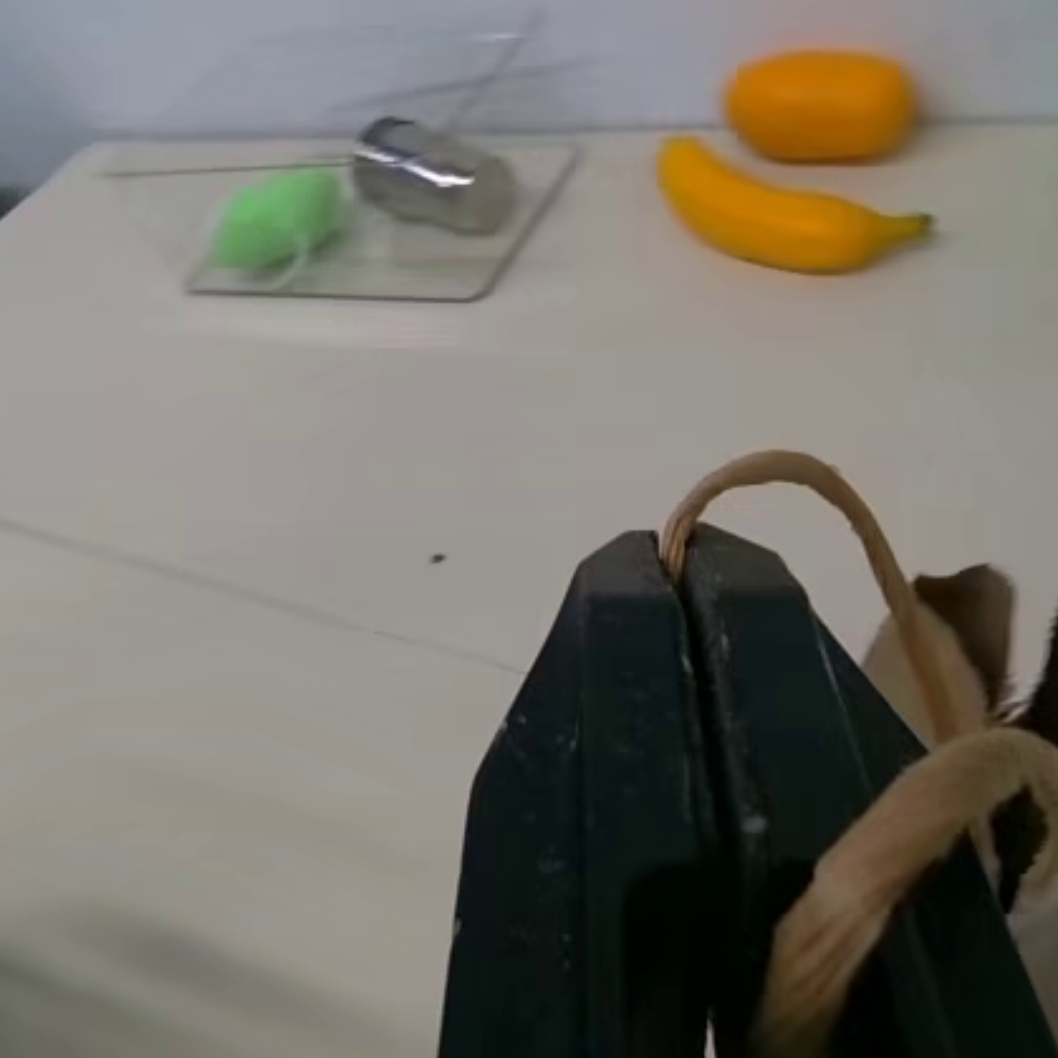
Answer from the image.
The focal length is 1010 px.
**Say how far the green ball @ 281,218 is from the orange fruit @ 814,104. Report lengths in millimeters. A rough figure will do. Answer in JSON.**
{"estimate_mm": 321}

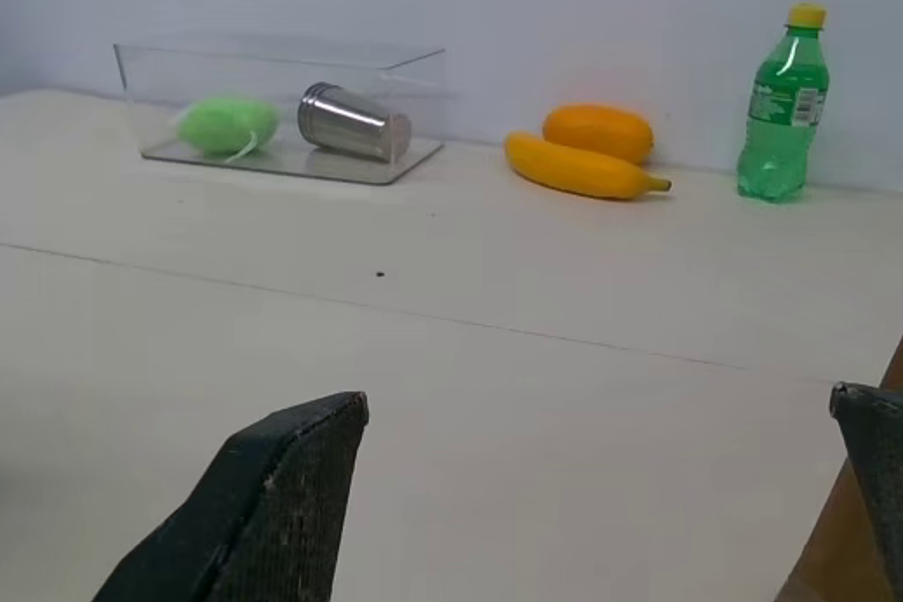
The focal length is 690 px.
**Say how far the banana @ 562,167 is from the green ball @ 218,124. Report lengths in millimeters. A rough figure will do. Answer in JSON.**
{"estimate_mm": 303}

